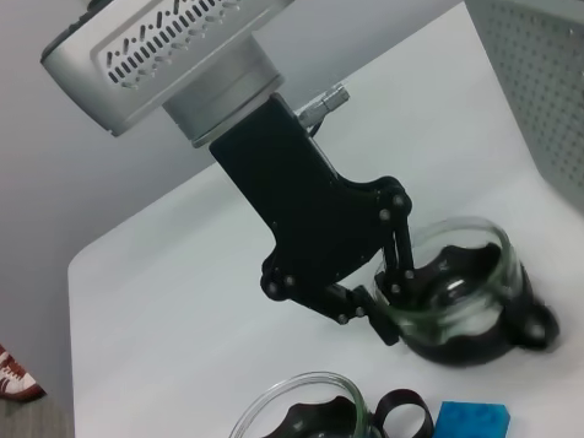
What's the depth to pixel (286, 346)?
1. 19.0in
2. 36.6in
1
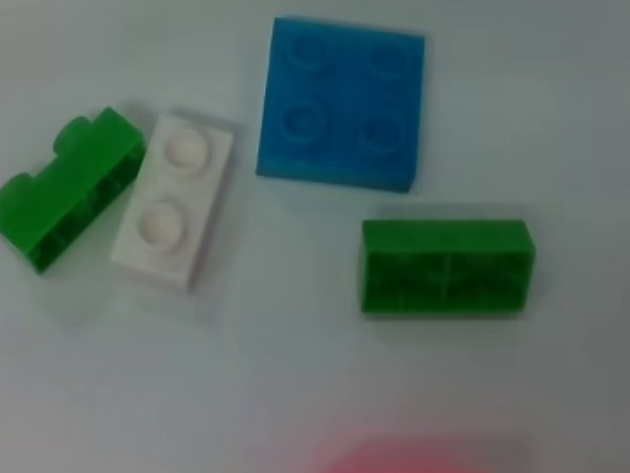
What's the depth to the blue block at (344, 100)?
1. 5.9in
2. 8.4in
2
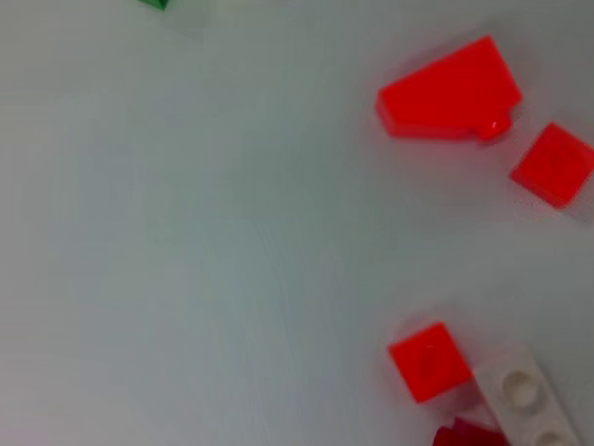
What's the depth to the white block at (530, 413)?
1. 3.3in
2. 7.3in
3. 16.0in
2
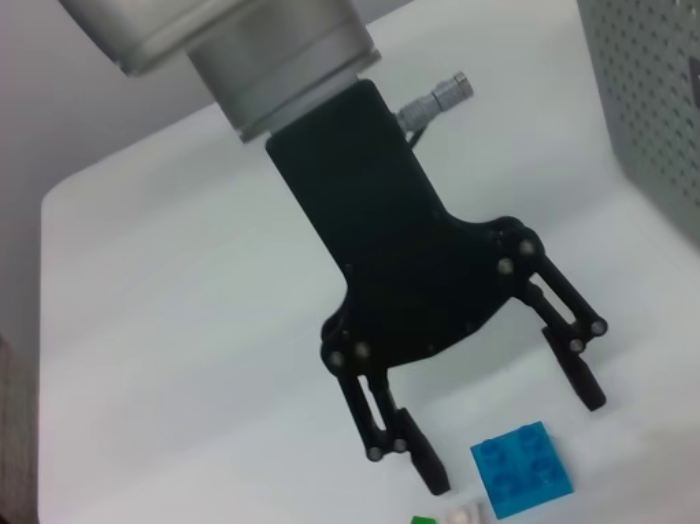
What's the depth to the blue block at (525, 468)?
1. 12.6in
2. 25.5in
1
